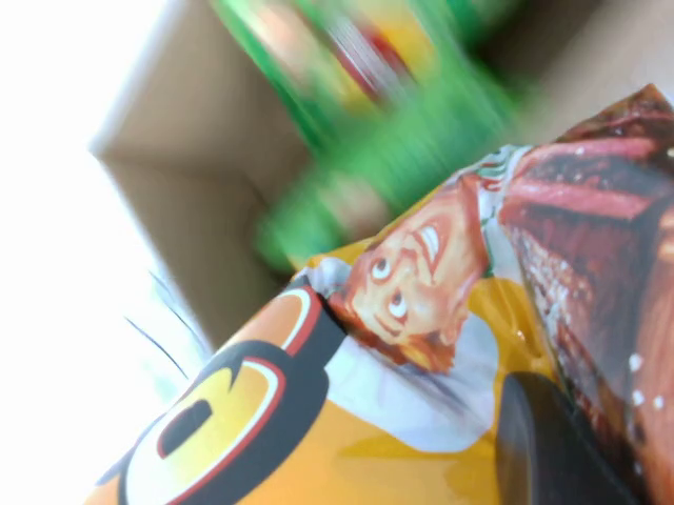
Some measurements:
### Looking at this photo, what's the depth of the surface at 578,442? Answer in cm.
The depth is 8.6cm.

### Determine whether the surface at 569,484 is positioned at a distance of less than 5cm from the camera. Reply YES or NO.
NO

### Depth to the surface at 669,74, please. Answer in cm.
Depth: 38.5cm.

### Is the surface at 161,371 farther from the camera than the surface at 610,58? Reply YES or NO.
YES

